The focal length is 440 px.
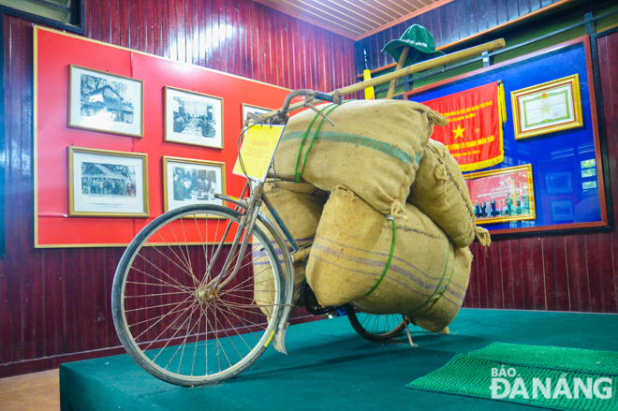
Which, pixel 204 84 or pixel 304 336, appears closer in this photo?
pixel 304 336

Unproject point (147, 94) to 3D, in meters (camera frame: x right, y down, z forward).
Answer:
(-1.15, -0.79, 3.10)

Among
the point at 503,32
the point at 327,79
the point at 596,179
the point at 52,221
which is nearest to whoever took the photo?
the point at 52,221

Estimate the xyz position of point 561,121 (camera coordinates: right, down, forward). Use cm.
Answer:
(195, -65, 337)

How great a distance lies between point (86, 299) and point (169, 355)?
3.44ft

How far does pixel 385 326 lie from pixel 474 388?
1.51m

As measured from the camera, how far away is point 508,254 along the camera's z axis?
12.1 ft

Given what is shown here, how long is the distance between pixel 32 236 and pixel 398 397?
7.67 feet

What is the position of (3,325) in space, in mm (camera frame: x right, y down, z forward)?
(-1676, 657, 2393)

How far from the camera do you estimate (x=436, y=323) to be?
6.50ft

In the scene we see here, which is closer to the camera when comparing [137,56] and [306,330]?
[306,330]

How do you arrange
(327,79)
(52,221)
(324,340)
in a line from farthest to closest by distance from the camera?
(327,79), (52,221), (324,340)

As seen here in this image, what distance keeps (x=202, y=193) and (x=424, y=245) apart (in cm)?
206

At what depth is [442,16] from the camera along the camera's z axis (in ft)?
13.6

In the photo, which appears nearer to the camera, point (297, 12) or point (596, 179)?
point (596, 179)

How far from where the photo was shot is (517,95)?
3619 mm

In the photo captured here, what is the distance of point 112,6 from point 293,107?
211 cm

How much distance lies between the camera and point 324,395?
126 cm

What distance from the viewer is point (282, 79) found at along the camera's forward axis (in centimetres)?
404

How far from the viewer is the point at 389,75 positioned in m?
1.59

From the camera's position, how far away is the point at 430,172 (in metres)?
1.74

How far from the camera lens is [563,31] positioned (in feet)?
11.4

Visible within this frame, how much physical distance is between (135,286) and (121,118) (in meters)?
1.13
